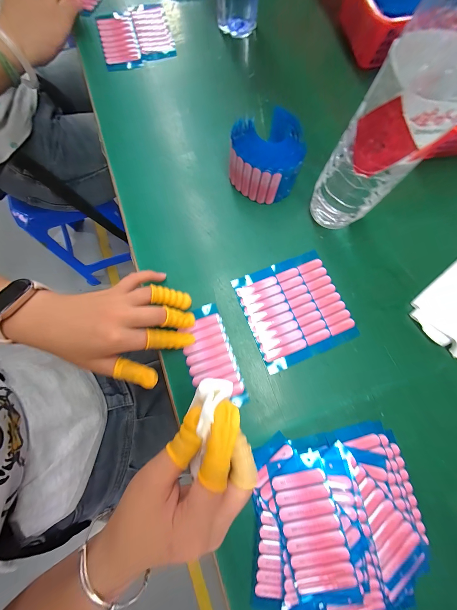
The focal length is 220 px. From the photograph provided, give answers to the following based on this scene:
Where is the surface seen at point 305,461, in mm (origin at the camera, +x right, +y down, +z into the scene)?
(78, 157, 221)

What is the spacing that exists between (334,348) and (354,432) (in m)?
0.091

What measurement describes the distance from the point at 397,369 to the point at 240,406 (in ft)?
0.617

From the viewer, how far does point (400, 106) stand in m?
0.150

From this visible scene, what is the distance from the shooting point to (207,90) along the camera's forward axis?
33.8cm

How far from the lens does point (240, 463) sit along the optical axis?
0.157 metres

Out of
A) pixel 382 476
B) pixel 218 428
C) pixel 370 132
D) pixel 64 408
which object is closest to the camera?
pixel 218 428

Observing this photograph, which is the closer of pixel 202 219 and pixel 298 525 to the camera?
pixel 298 525

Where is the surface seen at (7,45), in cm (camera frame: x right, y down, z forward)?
(-29.5, -34.5, 29.3)

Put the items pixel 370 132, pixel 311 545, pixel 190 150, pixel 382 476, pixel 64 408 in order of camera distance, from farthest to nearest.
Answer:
pixel 190 150 > pixel 64 408 > pixel 382 476 > pixel 311 545 > pixel 370 132

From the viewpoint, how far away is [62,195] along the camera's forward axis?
1.773ft

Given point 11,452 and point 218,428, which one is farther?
point 11,452

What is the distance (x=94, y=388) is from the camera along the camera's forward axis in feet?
1.056

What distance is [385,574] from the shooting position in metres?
0.199

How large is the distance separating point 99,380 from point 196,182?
1.071 feet

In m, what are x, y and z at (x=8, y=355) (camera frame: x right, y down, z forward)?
(-0.286, 0.066, 0.285)

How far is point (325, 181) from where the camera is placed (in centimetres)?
25.7

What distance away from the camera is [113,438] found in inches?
13.14

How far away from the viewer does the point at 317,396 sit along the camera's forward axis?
0.821 ft

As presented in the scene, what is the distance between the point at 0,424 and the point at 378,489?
36.5cm

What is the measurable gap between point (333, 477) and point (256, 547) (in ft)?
0.322

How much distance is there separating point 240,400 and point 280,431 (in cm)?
5.4
